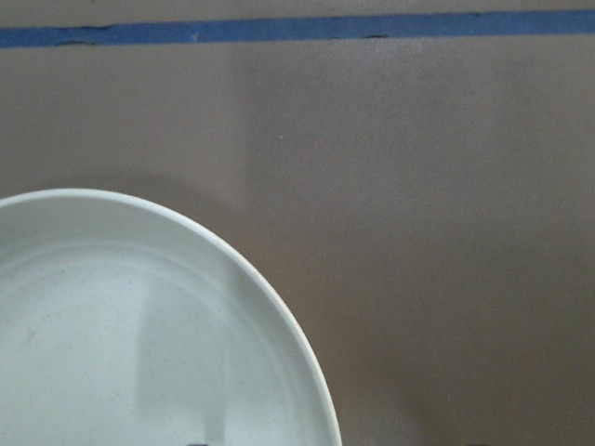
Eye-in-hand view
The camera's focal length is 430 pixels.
What's the camera depth reading for the spot at <396, 433>? Reply in plain English.
Maybe 16.3 centimetres.
Estimate how far from the lens the spot at <114, 124> is. Reply in plain English.
Estimated at 18.7 centimetres.
Can you tell how far the spot at <253, 203> is from the camera? Reply in plain English.
Depth: 17.7 centimetres.
How far off is the spot at <254, 122> from whoever took this picture? Reply in plain English.
18.0 centimetres or so.
Calculate the distance from the spot at <73, 267> to the spot at <432, 265>. Reply in plain English.
Around 14.4 centimetres, point to point.
Depth reading at the spot at <432, 265>? Reply in plain English.
Its depth is about 16.7 centimetres.
Give the depth of the spot at <224, 133> relative to the camera. Reply in plain English.
Estimated at 18.1 centimetres.
The spot at <73, 267> — depth? Reply in plain English.
17.6 centimetres or so.
